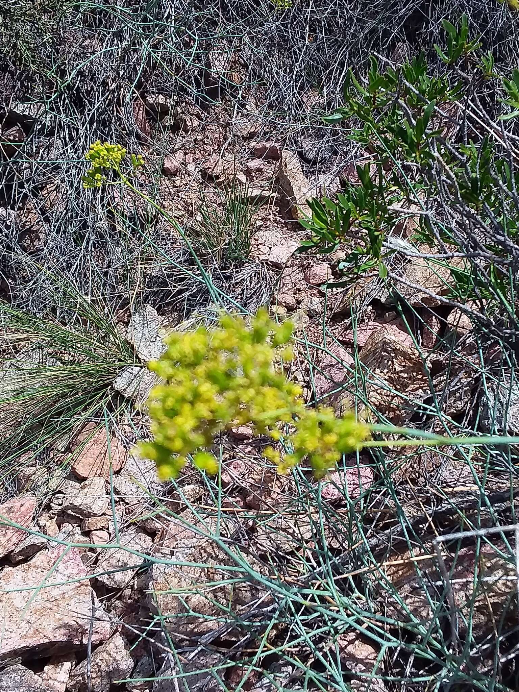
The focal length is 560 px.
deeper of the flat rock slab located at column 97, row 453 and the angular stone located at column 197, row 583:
The flat rock slab
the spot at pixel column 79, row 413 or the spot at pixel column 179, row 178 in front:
The spot at pixel column 79, row 413
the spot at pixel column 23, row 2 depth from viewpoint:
88.0 centimetres
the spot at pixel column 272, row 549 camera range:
57.0 centimetres
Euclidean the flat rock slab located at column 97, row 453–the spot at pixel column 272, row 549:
27.9 centimetres
